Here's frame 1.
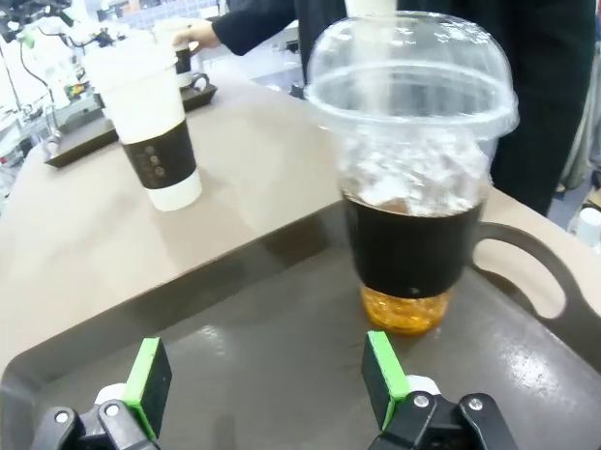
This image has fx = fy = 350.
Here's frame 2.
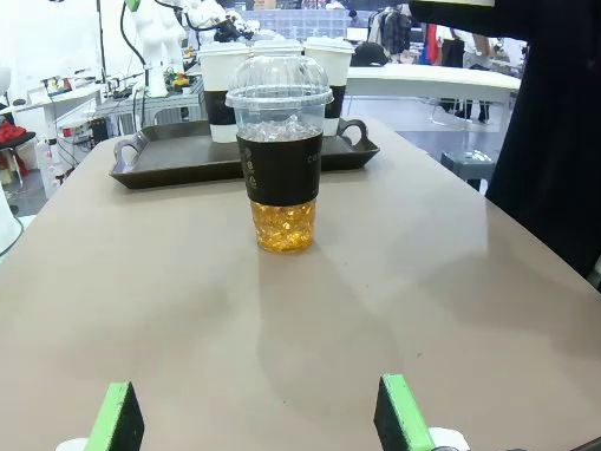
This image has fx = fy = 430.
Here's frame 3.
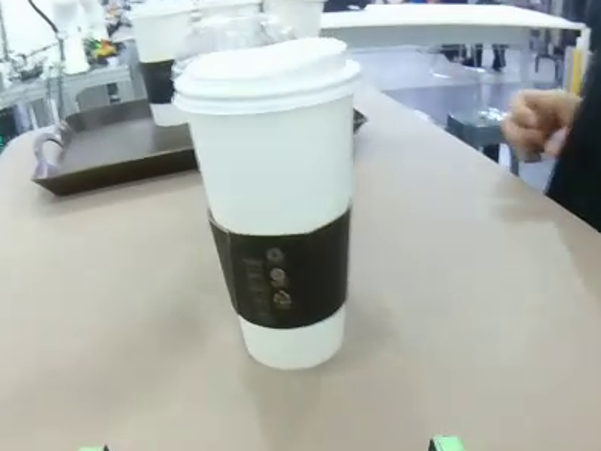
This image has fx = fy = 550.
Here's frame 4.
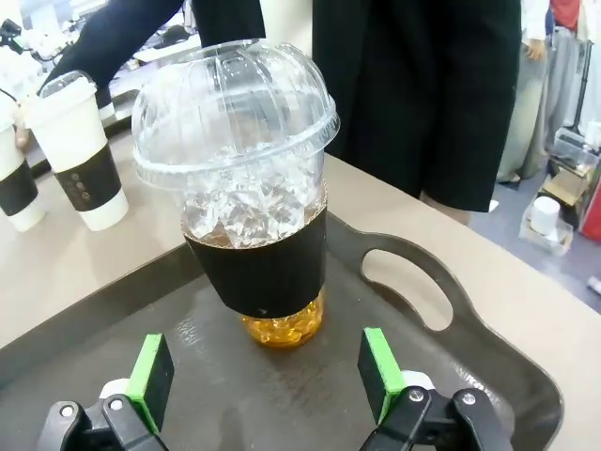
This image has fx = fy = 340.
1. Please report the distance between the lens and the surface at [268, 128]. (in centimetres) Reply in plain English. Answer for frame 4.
Close to 11.8cm.
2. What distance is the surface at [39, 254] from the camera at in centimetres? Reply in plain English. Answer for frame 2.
It's roughly 41.3cm from the lens.
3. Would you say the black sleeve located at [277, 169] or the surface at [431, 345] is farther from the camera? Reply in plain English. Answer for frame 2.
My answer is the black sleeve located at [277, 169].
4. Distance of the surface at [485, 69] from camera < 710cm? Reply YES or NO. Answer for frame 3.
YES
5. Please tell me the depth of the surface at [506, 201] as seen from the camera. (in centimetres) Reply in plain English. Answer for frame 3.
Around 47.9cm.
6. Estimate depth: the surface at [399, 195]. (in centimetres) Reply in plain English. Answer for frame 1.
Its depth is about 14.0cm.
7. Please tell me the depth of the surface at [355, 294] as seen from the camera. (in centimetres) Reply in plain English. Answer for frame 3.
I'd say 36.9cm.
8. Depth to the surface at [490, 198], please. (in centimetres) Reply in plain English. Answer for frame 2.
Around 53.9cm.
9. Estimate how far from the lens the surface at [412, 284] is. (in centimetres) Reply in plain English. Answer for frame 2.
Its depth is about 34.7cm.
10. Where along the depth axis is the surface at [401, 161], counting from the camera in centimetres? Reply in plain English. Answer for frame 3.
The surface at [401, 161] sits about 57.8cm away.
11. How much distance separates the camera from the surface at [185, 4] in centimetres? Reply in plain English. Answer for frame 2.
It's 222.9cm away.
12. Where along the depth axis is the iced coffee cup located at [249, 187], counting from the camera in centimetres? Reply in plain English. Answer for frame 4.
Depth: 12.8cm.
